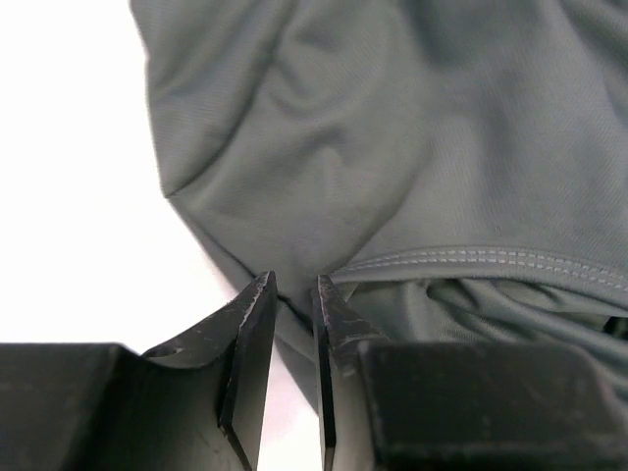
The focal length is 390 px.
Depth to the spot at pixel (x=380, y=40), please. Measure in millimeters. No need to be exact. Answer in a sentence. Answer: The spot at pixel (x=380, y=40) appears at a camera distance of 144 millimetres.
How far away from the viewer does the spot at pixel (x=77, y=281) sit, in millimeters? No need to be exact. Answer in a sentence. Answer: The spot at pixel (x=77, y=281) sits 189 millimetres from the camera.
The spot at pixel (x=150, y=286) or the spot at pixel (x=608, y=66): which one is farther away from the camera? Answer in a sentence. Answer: Looking at the spot at pixel (x=150, y=286) and the spot at pixel (x=608, y=66), the one further back is the spot at pixel (x=150, y=286).
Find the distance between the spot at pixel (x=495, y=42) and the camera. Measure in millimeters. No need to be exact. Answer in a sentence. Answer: The photo places the spot at pixel (x=495, y=42) at a depth of 137 millimetres.
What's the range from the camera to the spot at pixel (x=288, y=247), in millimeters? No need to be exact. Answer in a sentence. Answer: The spot at pixel (x=288, y=247) sits 153 millimetres from the camera.
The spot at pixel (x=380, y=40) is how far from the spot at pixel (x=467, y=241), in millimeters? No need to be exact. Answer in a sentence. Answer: The spot at pixel (x=467, y=241) and the spot at pixel (x=380, y=40) are 82 millimetres apart.
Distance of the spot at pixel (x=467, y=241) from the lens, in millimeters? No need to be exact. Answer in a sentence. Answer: Relative to the camera, the spot at pixel (x=467, y=241) sits at a depth of 142 millimetres.
